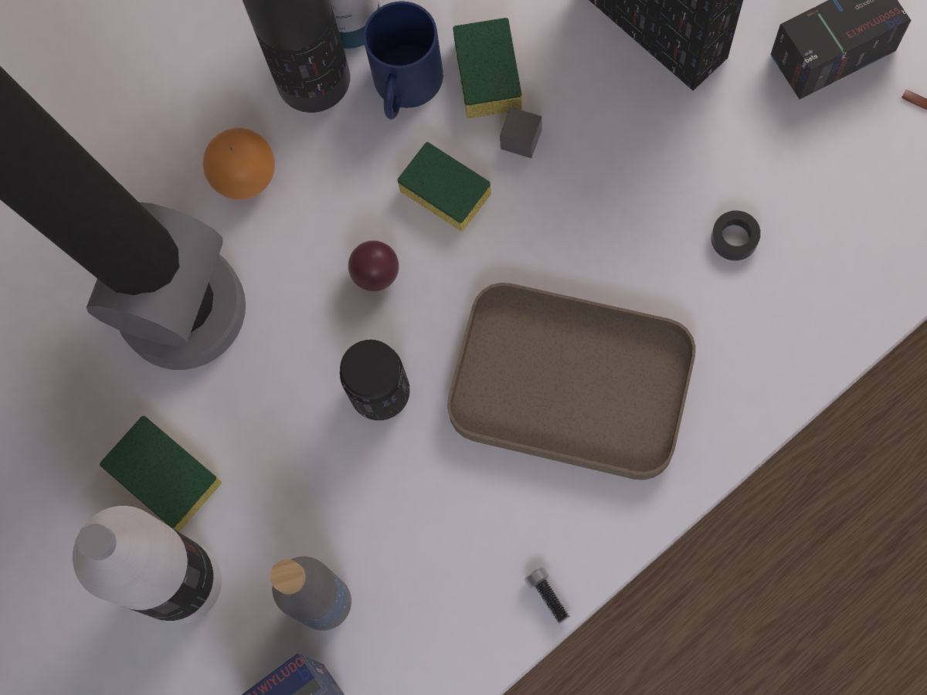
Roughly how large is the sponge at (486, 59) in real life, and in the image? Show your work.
Actual span: about 10.8 cm
Edges: (480, 22), (495, 113)
Apparent span = sqrt((495 - 480)^2 + (113 - 22)^2) = 92 px
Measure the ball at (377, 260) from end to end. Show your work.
Actual span: about 5.5 cm
Edges: (355, 283), (391, 248)
Apparent span = sqrt((391 - 355)^2 + (283 - 248)^2) = 50 px
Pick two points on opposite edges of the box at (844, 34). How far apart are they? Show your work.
Actual span: about 14.7 cm
Edges: (778, 67), (901, 6)
Apparent span = sqrt((901 - 778)^2 + (67 - 6)^2) = 137 px
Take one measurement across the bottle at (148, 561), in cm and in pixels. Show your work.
Actual span: about 8.7 cm
Edges: (132, 609), (163, 522)
Apparent span = sqrt((163 - 132)^2 + (609 - 522)^2) = 92 px
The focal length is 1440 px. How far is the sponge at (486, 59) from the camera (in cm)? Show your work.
Distance = focal length * actual span / apparent span = 1440 * 10.8 / 92 = 169.0 cm
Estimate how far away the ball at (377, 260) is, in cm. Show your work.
Distance = focal length * actual span / apparent span = 1440 * 5.5 / 50 = 158.4 cm
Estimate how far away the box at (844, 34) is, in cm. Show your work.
Distance = focal length * actual span / apparent span = 1440 * 14.7 / 137 = 154.5 cm
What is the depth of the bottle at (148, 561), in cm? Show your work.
Distance = focal length * actual span / apparent span = 1440 * 8.7 / 92 = 136.2 cm
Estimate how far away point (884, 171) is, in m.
1.626
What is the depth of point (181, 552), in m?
1.372
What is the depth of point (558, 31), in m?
1.695
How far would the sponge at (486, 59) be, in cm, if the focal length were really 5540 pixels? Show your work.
Distance = focal length * actual span / apparent span = 5540 * 10.8 / 92 = 650.3 cm
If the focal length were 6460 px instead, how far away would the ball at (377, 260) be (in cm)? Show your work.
Distance = focal length * actual span / apparent span = 6460 * 5.5 / 50 = 710.6 cm
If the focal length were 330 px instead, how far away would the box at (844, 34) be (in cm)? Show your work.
Distance = focal length * actual span / apparent span = 330 * 14.7 / 137 = 35.4 cm
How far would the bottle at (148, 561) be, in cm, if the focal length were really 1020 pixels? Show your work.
Distance = focal length * actual span / apparent span = 1020 * 8.7 / 92 = 96.5 cm
